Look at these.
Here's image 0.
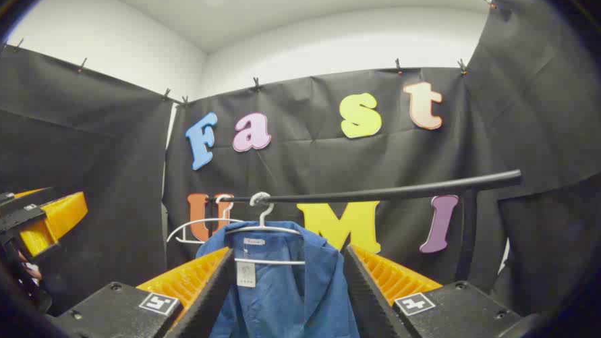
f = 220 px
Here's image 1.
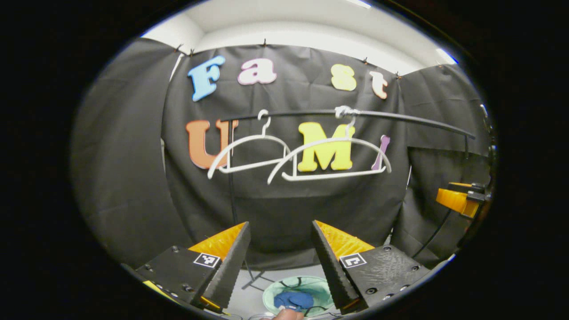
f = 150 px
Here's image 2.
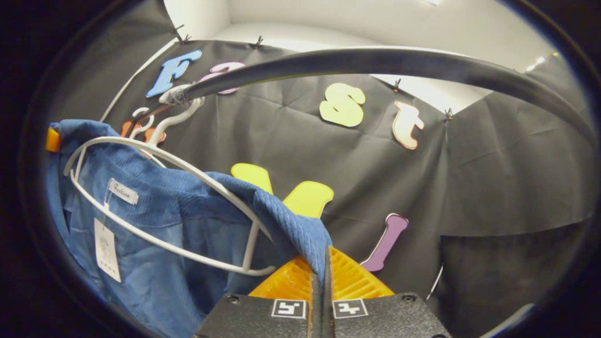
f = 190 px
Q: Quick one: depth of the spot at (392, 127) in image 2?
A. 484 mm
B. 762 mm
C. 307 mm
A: B
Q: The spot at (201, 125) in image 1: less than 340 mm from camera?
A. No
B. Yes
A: A
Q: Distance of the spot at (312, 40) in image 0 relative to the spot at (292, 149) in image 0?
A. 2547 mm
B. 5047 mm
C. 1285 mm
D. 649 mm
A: C
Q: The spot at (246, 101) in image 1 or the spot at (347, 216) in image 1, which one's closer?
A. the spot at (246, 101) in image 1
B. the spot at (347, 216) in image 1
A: A
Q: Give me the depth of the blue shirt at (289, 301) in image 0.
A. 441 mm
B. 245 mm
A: A
